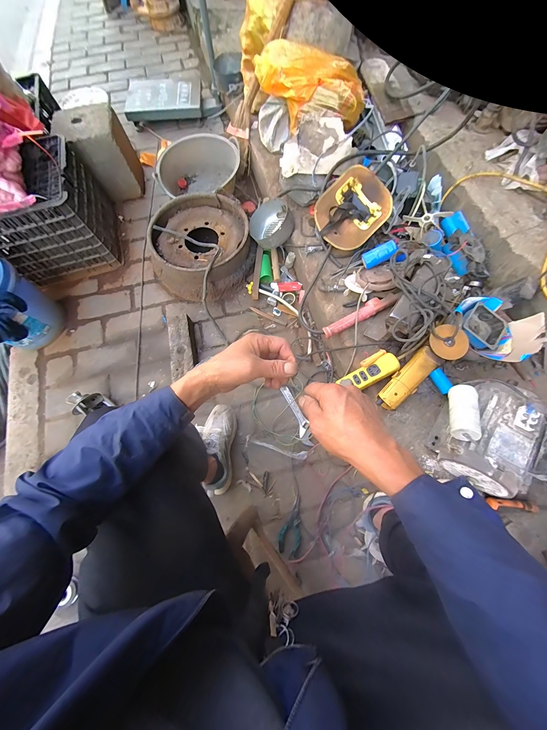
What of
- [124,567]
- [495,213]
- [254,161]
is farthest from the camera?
[254,161]

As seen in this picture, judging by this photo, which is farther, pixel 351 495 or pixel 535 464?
pixel 351 495

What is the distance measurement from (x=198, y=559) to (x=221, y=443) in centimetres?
36.5

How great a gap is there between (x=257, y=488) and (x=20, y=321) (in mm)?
1029

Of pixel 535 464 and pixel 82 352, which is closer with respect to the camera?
pixel 535 464

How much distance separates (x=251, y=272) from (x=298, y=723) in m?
1.114

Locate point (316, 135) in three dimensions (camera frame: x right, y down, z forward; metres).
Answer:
(0.162, -0.858, 0.941)

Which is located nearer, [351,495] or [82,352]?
[351,495]

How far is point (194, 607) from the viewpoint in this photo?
258mm

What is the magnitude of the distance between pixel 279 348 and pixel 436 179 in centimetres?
93.8

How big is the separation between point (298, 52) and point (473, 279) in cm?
105.6

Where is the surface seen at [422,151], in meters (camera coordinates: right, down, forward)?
(0.508, -0.728, 0.856)

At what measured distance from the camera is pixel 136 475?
1.106ft

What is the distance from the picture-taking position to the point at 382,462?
0.795ft

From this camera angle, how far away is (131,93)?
4.817 feet

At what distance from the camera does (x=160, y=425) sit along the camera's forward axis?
0.331 meters

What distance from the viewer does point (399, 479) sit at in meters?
0.230

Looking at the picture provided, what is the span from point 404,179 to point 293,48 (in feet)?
2.201

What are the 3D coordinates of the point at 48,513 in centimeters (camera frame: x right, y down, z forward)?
(-23.1, 15.3, 25.8)

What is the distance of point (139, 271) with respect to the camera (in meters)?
1.134

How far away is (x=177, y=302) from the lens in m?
1.079

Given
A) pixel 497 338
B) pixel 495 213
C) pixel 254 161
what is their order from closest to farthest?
pixel 497 338 < pixel 495 213 < pixel 254 161

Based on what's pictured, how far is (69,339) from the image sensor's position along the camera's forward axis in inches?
41.76
